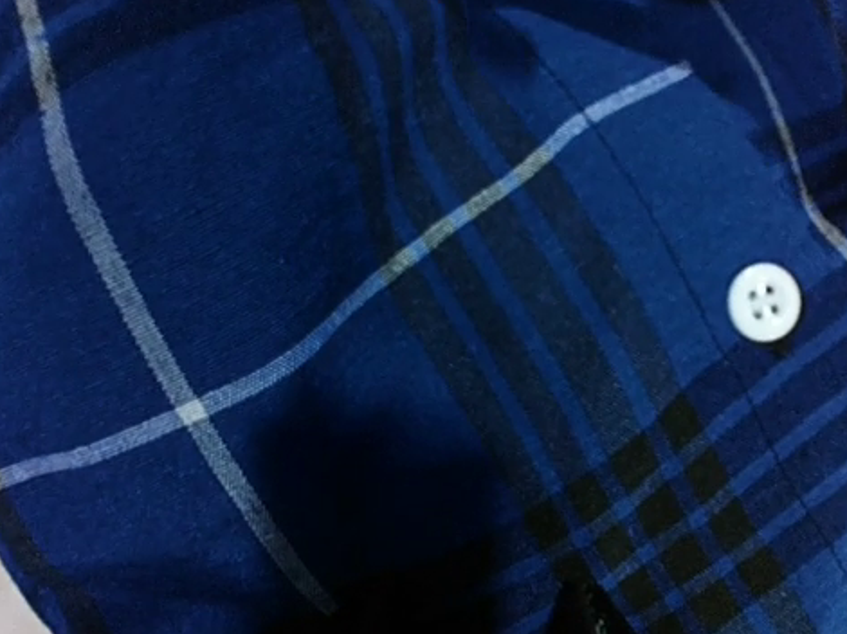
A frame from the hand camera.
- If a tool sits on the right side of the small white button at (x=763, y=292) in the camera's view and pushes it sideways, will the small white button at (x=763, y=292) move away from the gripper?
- No.
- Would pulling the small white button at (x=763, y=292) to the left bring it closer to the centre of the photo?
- Yes.
